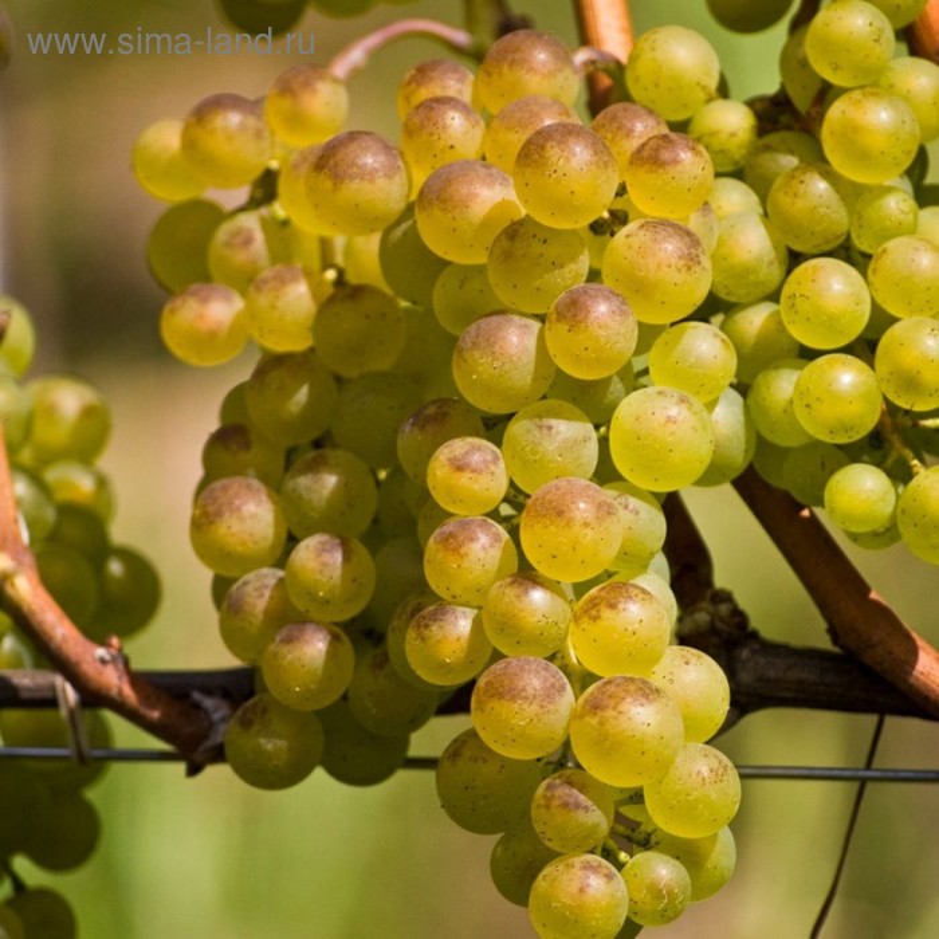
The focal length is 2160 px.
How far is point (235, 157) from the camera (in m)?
0.339
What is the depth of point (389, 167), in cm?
31.3
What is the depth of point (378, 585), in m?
0.317
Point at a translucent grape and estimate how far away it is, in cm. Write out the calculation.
Pixel: (625, 730)
Edge pixels: (574, 710), (679, 751)
Size in pixels = sqrt((679 - 574)^2 + (751 - 710)^2) = 113 px
Real size: about 1.4 cm
Distance = focal length * real size / size in pixels = 2160 * 1.4 / 113 = 26.8 cm
